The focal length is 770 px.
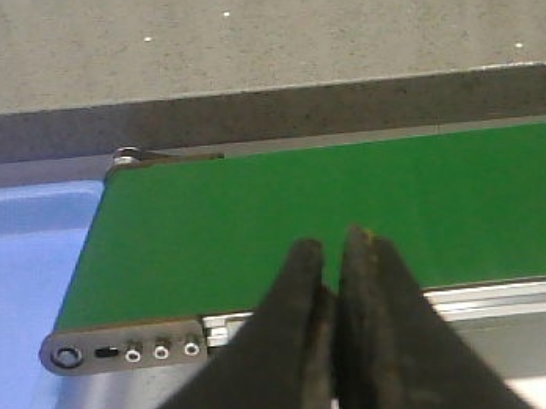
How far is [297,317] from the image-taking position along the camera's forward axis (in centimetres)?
9.5

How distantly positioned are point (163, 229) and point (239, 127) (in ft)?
0.41

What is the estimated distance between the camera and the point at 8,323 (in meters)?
0.51

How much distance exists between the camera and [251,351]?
87 mm

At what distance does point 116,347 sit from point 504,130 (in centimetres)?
27.2

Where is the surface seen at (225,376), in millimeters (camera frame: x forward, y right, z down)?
(82, -5, 17)

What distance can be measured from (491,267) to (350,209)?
9.3 centimetres

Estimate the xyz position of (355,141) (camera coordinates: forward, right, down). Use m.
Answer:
(0.556, 0.060, -0.045)

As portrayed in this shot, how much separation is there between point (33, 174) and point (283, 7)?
24.8 cm

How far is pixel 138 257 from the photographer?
0.44 meters

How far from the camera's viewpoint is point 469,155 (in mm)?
476

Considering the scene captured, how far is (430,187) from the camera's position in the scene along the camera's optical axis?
455 mm

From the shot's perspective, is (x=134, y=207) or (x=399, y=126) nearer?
(x=134, y=207)

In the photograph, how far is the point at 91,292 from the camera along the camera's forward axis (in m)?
0.42

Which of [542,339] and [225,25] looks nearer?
[542,339]

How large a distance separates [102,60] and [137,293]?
0.846 ft

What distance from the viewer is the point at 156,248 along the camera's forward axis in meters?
0.45

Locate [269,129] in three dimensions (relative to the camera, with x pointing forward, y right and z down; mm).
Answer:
(554, -3, -54)

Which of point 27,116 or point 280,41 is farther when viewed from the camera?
point 280,41

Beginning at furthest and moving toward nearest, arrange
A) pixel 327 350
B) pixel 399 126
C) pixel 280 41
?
pixel 280 41 > pixel 399 126 > pixel 327 350

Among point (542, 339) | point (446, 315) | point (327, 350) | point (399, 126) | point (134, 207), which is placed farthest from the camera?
point (399, 126)

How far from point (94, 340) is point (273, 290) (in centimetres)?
31.2

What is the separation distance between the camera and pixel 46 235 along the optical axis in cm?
58.5
